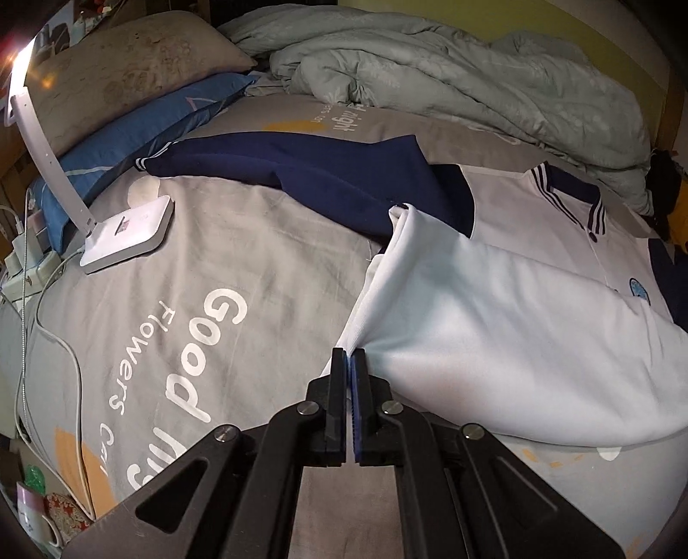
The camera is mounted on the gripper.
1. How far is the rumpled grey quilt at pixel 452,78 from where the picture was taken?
Approximately 0.385 metres.
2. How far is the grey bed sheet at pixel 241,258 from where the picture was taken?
Approximately 0.210 metres.
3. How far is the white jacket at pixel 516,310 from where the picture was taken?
Approximately 0.155 metres.
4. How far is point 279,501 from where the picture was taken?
Approximately 0.041 metres.
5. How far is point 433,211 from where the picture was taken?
Approximately 0.243 metres.
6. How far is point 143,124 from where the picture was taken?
Approximately 0.348 metres.
